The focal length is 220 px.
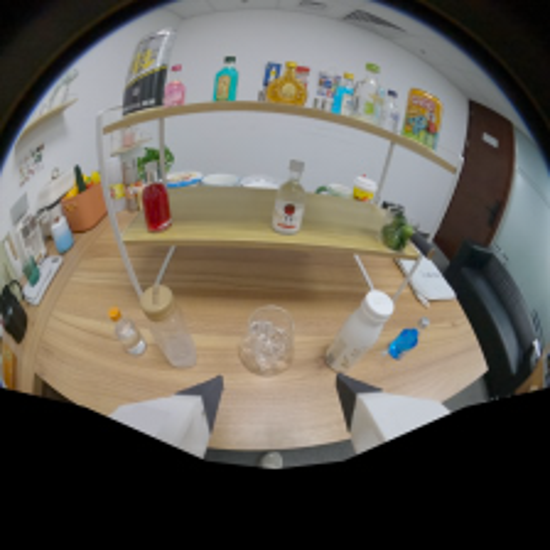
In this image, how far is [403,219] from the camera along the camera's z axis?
0.272 m

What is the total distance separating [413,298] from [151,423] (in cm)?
56.8

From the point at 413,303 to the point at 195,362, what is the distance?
49.3cm

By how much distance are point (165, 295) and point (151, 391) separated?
0.173 meters

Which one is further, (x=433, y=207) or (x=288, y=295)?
(x=433, y=207)

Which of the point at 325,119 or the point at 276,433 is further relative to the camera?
the point at 276,433

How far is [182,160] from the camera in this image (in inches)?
68.03

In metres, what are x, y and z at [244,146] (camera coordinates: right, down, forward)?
(-0.285, -1.210, 1.710)

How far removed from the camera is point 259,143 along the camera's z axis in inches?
67.14

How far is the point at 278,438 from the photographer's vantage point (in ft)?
0.752

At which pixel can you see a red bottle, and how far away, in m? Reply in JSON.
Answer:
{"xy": [155, 205], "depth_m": 0.236}

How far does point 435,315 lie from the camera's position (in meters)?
0.425

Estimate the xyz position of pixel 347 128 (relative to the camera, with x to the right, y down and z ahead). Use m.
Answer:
(0.692, -1.416, 1.603)

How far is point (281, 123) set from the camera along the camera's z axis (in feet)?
5.178

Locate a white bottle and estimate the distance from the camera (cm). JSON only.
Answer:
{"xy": [359, 330], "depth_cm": 24.4}

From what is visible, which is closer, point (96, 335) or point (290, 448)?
point (290, 448)

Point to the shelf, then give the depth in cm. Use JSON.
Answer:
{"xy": [271, 234], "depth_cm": 28.4}

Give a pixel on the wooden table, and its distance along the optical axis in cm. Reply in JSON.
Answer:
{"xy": [308, 283], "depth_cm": 45.7}

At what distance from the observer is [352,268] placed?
1.679 ft

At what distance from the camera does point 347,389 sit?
0.104m

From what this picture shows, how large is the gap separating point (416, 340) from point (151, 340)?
18.05 inches

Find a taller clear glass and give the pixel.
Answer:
(170,330)
